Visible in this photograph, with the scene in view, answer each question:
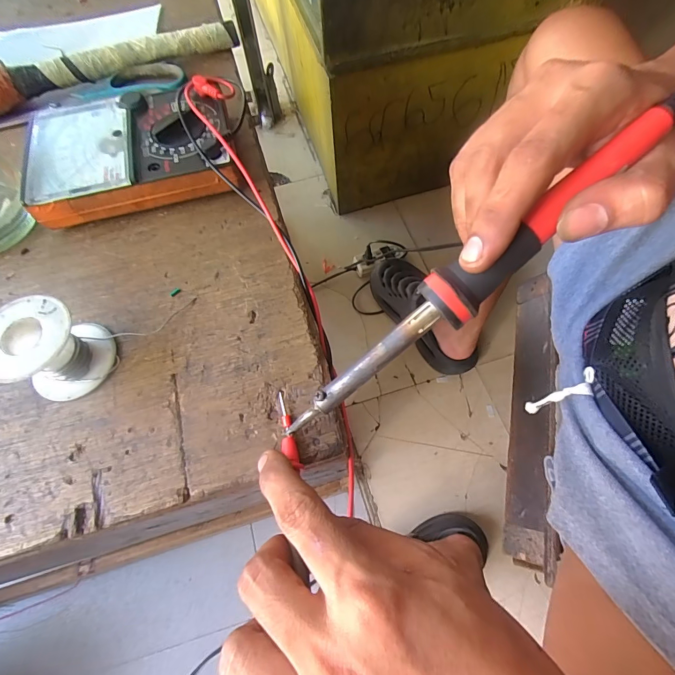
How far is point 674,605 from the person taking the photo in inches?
9.36

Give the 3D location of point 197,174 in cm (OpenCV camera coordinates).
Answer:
(-10.0, -11.7, 26.6)

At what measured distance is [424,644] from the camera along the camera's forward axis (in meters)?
0.123

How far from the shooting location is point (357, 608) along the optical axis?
12.7 cm

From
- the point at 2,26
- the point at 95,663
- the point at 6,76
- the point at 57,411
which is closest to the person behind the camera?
the point at 57,411

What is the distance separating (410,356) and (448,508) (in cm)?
28.4

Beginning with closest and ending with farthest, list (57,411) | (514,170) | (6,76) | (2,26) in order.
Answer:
(514,170) → (57,411) → (6,76) → (2,26)

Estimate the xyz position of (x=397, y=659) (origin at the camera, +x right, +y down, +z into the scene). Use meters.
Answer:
(0.020, 0.104, 0.121)

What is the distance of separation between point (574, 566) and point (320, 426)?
0.262 meters

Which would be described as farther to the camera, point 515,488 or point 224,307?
point 515,488

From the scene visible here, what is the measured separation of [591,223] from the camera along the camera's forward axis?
6.23 inches

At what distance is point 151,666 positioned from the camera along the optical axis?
694 millimetres

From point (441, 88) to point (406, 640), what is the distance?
2.733 ft

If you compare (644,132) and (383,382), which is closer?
(644,132)

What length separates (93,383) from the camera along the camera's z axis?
0.228m

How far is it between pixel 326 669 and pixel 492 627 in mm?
61

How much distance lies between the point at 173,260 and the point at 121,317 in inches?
2.09

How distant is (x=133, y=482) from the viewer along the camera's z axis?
0.671 feet

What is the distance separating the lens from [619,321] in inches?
12.53

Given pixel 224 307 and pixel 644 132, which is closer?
pixel 644 132

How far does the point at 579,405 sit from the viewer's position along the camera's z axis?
34.3cm

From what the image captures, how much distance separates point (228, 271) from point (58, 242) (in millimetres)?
137

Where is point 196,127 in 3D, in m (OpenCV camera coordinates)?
(-0.106, -0.158, 0.279)
